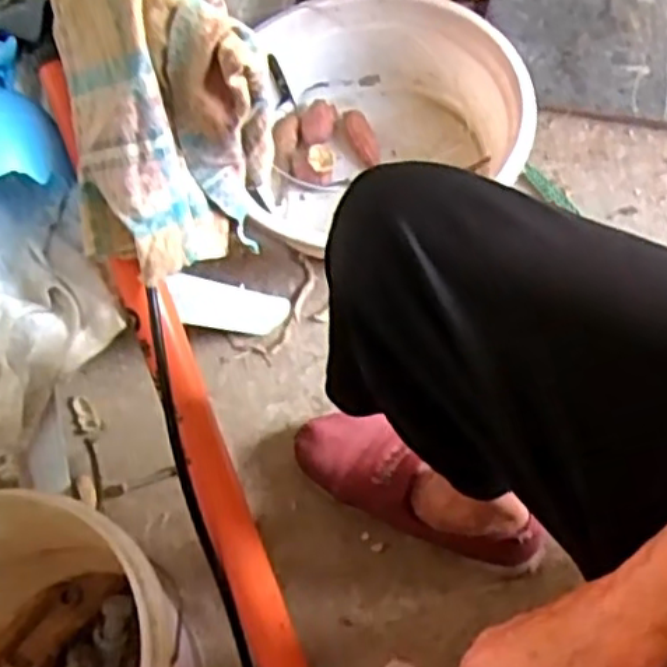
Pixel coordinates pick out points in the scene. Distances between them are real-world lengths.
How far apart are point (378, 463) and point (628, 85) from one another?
0.55 metres

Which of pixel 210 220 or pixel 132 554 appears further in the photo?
pixel 210 220

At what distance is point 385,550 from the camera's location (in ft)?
2.52

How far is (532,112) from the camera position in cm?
79.6

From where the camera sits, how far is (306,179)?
92.0 cm

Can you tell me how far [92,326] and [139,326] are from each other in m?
0.03

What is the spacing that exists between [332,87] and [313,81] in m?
0.03

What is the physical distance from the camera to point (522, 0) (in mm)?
1005

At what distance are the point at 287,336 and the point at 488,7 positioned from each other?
0.50 m

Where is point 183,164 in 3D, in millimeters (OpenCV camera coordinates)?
(-106, -123, 599)

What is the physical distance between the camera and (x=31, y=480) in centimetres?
79.9

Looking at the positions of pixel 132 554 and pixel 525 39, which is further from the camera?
pixel 525 39

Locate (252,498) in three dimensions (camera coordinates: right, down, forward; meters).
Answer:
(-0.071, 0.148, 0.788)

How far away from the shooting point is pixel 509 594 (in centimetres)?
73.6

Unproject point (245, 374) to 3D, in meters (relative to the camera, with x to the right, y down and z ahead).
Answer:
(-0.085, 0.038, 0.847)

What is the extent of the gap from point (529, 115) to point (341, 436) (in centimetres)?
36.3

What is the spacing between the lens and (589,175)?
0.91m

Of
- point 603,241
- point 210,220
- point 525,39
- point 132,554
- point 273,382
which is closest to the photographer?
point 603,241

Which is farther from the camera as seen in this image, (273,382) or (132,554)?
(273,382)

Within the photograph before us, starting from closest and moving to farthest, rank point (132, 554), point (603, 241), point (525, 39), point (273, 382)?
point (603, 241)
point (132, 554)
point (273, 382)
point (525, 39)

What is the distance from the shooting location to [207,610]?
2.488ft

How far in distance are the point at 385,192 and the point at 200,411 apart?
28.6cm

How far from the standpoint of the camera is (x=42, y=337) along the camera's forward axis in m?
0.62
